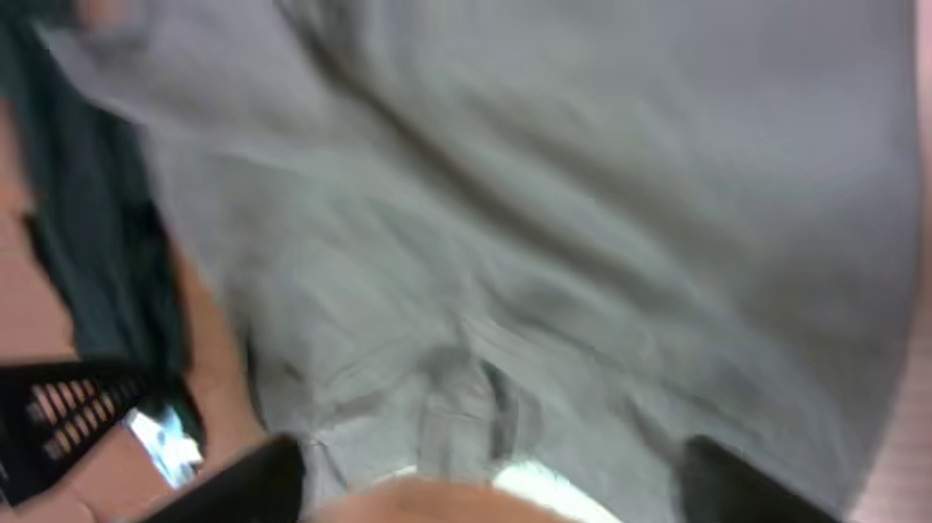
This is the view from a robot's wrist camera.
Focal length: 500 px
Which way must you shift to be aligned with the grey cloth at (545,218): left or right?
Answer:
Right, I think.
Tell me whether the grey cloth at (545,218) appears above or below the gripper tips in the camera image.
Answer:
In the camera image, the grey cloth at (545,218) is above the gripper tips.
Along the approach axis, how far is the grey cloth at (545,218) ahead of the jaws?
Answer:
Approximately 0.183 metres.
